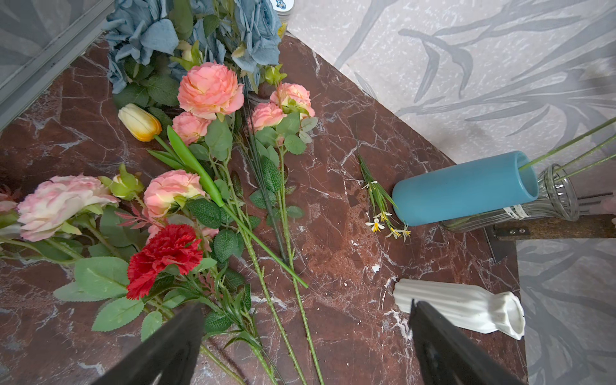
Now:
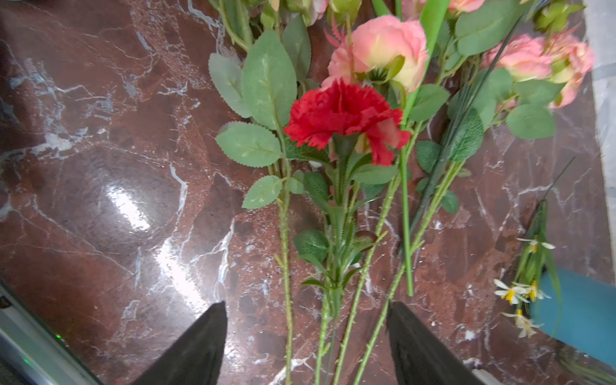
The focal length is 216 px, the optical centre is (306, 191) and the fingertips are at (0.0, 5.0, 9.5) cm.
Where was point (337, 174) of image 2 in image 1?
[189, 279]
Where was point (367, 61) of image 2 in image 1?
[162, 207]
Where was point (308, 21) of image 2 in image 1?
[115, 205]
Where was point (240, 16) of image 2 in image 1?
[61, 249]
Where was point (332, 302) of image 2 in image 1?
[251, 341]
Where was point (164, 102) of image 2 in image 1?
[45, 331]
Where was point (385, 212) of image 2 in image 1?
[254, 257]
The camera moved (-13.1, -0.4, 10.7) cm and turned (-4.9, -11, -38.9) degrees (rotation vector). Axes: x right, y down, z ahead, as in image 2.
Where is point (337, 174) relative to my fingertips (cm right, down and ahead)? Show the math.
Match in image 1: (189, 279)
Lens distortion: small
With the camera's turn undone = (189, 279) rotated by (4.9, 11, 38.9) degrees = (217, 183)
Shift in x = 217 - 337 = -120 px
Pixels from centre = 217 - 306 = -89 px
Depth = (focal length × move right - pixels from centre × move ahead) / shift = (216 × (-13.1) - (-89) × 10.7) / (-120) = (-2829.6 - (-952.3)) / (-120) = -1877.3 / (-120) = 15.6 cm
Right of the camera = (x - centre x) × depth / focal length = (337 - 306) × 15.6 / 216 = 2.2 cm
Down from the camera = (y - centre y) × depth / focal length = (174 - 191) × 15.6 / 216 = -1.2 cm
From the fingertips = (right, down, depth) - fingertips = (2.2, -1.2, 15.6) - (0.0, 5.0, 9.5) = (2.2, -6.2, 6.1) cm
If I closed now, would that point be between the fingertips? no
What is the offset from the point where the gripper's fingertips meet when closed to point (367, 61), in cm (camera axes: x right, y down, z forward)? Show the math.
Match in image 1: (162, 207)
Lens distortion: small
With the camera's turn undone = (162, 207) rotated by (4.9, 11, 38.9) degrees = (237, 116)
Shift in x = 237 - 367 = -130 px
Pixels from centre = 237 - 306 = -69 px
Depth = (focal length × move right - pixels from centre × move ahead) / shift = (216 × (-13.1) - (-69) × 10.7) / (-130) = (-2829.6 - (-738.3)) / (-130) = -2091.3 / (-130) = 16.1 cm
Right of the camera ≈ 4.6 cm
Down from the camera ≈ -9.1 cm
From the fingertips = (right, down, depth) - fingertips = (4.6, -9.1, 16.1) - (0.0, 5.0, 9.5) = (4.6, -14.1, 6.6) cm
If I closed now, would that point be between the fingertips? no
